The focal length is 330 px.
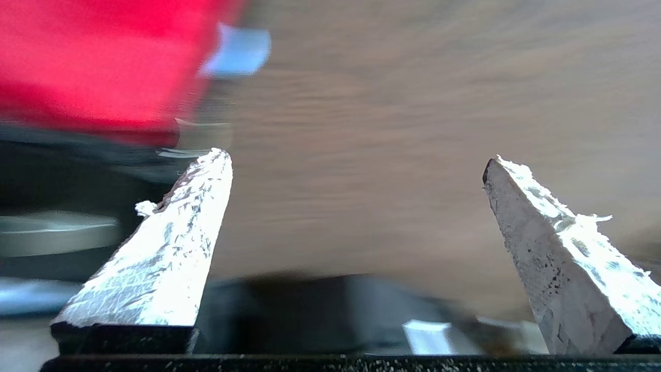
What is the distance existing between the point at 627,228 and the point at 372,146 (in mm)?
647

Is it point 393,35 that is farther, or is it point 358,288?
point 358,288

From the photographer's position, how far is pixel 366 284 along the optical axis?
24.66 inches

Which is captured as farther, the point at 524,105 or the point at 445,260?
the point at 445,260

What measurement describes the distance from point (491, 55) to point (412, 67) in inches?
3.25

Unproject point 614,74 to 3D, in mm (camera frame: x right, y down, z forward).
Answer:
(323, -130, 378)

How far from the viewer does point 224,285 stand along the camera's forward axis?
57.4 centimetres

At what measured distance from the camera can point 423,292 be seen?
2.438ft

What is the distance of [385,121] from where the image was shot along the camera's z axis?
37.4 centimetres

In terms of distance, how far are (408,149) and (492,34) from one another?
5.84 inches

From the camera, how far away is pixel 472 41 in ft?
1.050

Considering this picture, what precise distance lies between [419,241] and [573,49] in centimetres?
34.7

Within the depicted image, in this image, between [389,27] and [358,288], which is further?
[358,288]

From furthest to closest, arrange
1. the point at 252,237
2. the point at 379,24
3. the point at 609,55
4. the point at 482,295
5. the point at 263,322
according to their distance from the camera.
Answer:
the point at 482,295, the point at 263,322, the point at 252,237, the point at 609,55, the point at 379,24

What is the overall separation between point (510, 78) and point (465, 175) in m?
0.148

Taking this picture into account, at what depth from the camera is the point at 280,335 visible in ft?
1.880

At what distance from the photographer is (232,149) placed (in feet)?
1.198

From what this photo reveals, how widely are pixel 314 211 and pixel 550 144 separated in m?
0.334

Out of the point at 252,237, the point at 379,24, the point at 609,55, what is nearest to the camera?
the point at 379,24

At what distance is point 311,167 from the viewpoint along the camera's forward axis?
0.405 m

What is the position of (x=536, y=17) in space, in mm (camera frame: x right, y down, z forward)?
(195, -162, 314)

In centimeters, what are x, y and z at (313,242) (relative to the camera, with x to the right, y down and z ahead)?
(-2.9, 8.5, 52.4)

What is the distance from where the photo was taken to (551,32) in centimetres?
32.6
